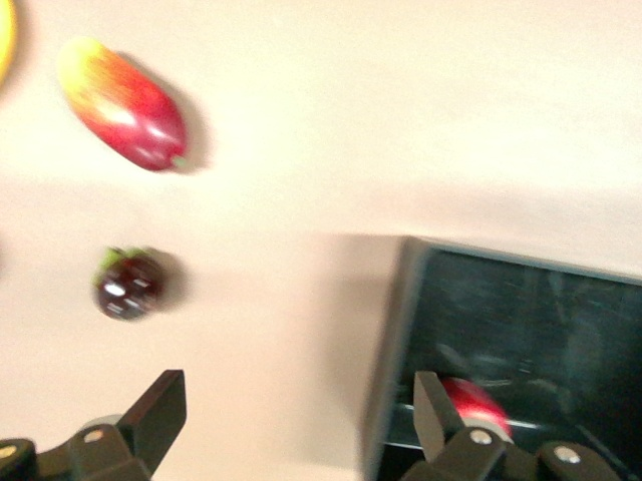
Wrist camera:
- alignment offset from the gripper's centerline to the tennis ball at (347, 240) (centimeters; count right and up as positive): not in view
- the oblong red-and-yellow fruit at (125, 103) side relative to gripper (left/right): left
